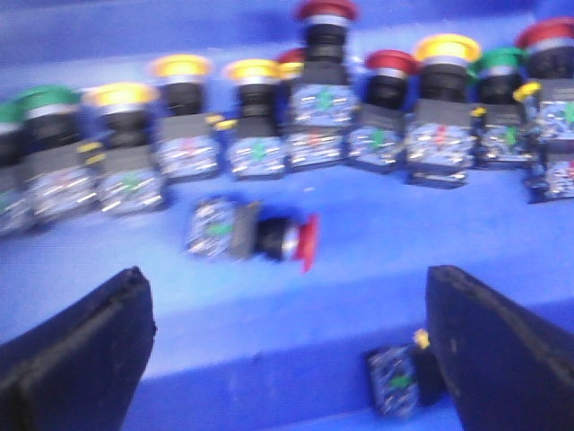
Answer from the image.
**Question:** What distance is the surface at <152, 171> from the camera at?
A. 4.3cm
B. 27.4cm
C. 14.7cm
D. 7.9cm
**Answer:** B.

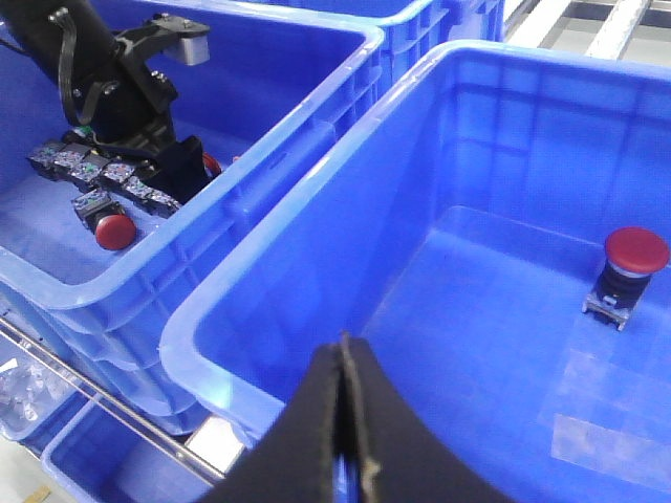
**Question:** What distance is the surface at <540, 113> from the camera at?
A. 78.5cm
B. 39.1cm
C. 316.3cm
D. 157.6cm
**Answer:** B.

